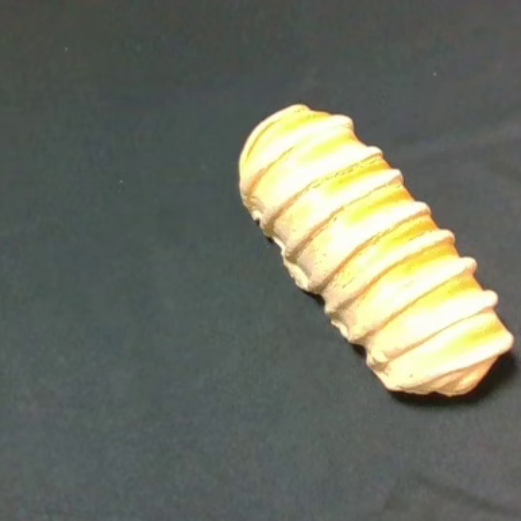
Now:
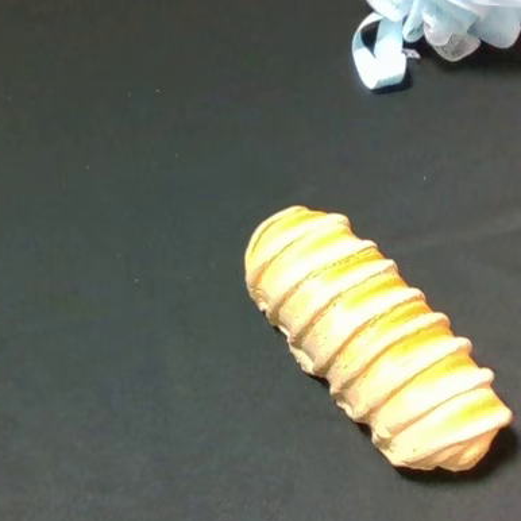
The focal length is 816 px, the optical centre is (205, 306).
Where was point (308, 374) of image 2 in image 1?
[302, 290]
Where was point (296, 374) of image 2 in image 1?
[289, 289]
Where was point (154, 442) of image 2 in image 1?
[139, 358]
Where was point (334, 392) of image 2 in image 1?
[329, 311]
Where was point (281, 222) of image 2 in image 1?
[280, 123]
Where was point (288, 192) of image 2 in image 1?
[287, 86]
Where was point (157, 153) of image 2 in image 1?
[143, 35]
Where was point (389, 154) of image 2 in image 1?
[397, 46]
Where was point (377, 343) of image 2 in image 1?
[379, 263]
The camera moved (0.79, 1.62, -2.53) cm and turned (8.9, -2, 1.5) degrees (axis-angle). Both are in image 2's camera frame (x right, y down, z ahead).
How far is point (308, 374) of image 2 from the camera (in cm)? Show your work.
Same point in image 1: (302, 290)
Lens distortion: small
With the camera's turn undone = (302, 290) rotated by (-8.9, 2, -1.5) degrees = (333, 415)
Shift in y = 415 - 374 = 41 px
Pixels from centre = 415 - 306 = 109 px
Depth = (focal length * move down - pixels from centre * move ahead) / shift = (816 * 1.62 - 109 * (-2.53)) / 41 = (1321.92 - (-275.77)) / 41 = 1597.69 / 41 = 39.0 cm
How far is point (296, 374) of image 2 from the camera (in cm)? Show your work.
Same point in image 1: (289, 289)
Lens distortion: small
With the camera's turn undone = (289, 289) rotated by (-8.9, 2, -1.5) degrees = (320, 414)
Shift in y = 414 - 374 = 40 px
Pixels from centre = 414 - 306 = 108 px
Depth = (focal length * move down - pixels from centre * move ahead) / shift = (816 * 1.62 - 108 * (-2.53)) / 40 = (1321.92 - (-273.24)) / 40 = 1595.16 / 40 = 39.9 cm
